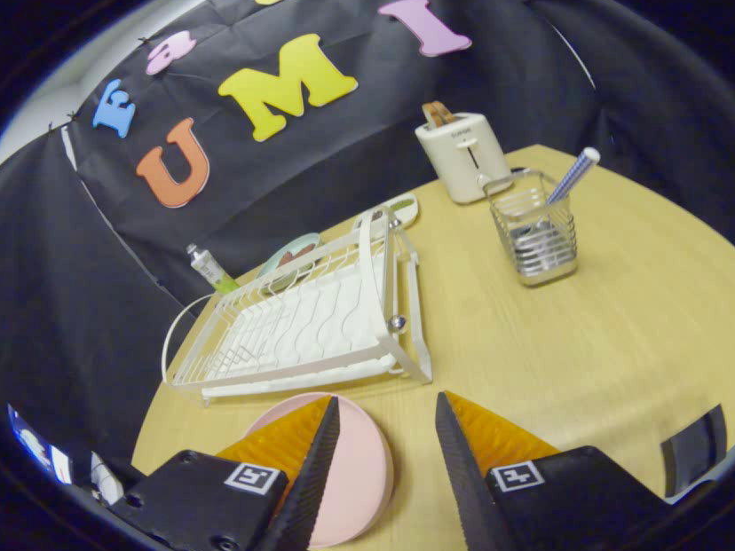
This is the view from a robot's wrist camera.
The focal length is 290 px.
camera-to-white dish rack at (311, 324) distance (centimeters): 40
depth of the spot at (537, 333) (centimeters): 21
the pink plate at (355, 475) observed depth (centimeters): 17
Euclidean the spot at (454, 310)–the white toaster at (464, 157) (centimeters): 30
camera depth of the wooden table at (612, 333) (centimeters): 16
